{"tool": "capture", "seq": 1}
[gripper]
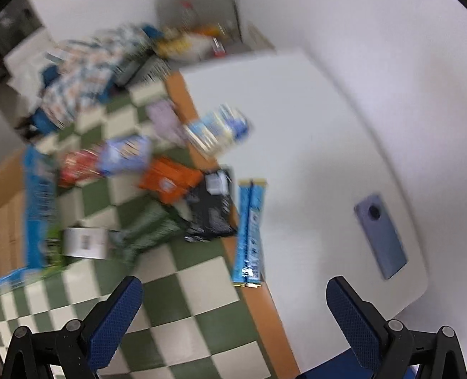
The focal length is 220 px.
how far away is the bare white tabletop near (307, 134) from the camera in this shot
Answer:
The z-distance from the camera to the bare white tabletop near (307, 134) is 419 mm.
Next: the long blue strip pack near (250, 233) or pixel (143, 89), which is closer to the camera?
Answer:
Looking at the long blue strip pack near (250, 233) and pixel (143, 89), the camera sits closer to the long blue strip pack near (250, 233).
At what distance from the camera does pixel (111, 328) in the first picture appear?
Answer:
The range from the camera to pixel (111, 328) in the first picture is 70 mm.
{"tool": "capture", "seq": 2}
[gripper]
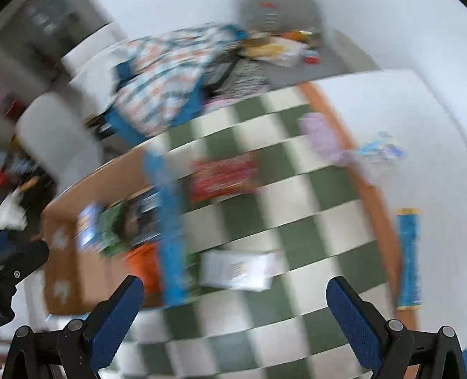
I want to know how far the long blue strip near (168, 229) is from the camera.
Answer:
Along the camera's viewing axis, the long blue strip near (168, 229) is 288 mm out.
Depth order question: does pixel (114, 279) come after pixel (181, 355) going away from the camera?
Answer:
yep
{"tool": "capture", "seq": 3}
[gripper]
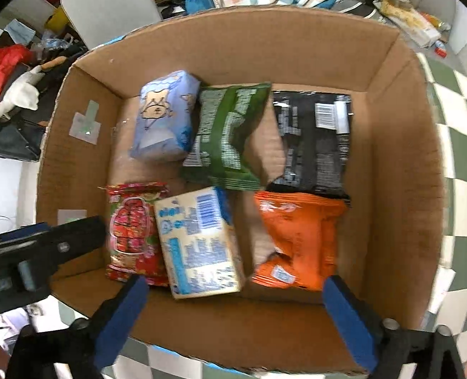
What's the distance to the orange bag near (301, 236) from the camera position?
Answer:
Seen from the camera, the orange bag near (301, 236) lies at a depth of 160 mm.
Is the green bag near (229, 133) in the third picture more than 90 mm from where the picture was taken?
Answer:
yep
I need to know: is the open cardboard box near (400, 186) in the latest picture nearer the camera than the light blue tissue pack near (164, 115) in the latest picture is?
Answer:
yep
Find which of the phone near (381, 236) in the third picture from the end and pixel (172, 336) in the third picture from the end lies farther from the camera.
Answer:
Depth comparison of the phone near (381, 236) in the third picture from the end and pixel (172, 336) in the third picture from the end: the farther is the phone near (381, 236) in the third picture from the end.
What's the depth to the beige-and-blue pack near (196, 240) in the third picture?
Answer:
As far as I can tell, the beige-and-blue pack near (196, 240) in the third picture is 182 mm from the camera.
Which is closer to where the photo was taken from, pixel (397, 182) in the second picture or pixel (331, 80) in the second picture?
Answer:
Weighing pixel (397, 182) in the second picture against pixel (331, 80) in the second picture for camera distance, the nearer is pixel (397, 182) in the second picture.
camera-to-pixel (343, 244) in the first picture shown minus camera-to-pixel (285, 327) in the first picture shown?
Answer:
The depth of pixel (343, 244) in the first picture shown exceeds that of pixel (285, 327) in the first picture shown by 46 mm.
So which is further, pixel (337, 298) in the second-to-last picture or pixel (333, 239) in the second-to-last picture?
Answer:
Of pixel (337, 298) in the second-to-last picture and pixel (333, 239) in the second-to-last picture, the more distant from the viewpoint is pixel (333, 239) in the second-to-last picture.
